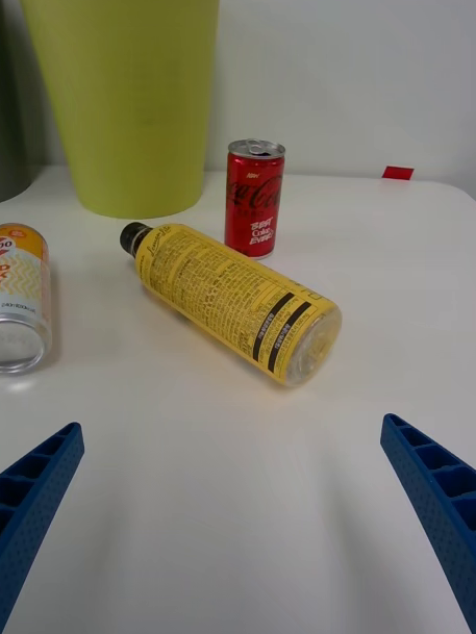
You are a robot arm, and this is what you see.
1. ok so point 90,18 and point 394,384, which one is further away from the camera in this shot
Point 90,18
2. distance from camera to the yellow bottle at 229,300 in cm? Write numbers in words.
Twenty-seven centimetres
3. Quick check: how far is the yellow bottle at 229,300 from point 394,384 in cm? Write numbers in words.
Thirteen centimetres
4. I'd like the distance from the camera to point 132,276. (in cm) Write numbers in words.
Thirty-eight centimetres
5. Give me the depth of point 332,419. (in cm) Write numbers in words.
Twenty-seven centimetres
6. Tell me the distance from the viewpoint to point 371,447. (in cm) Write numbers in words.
Twenty-five centimetres
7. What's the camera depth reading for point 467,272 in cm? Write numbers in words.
Forty-two centimetres
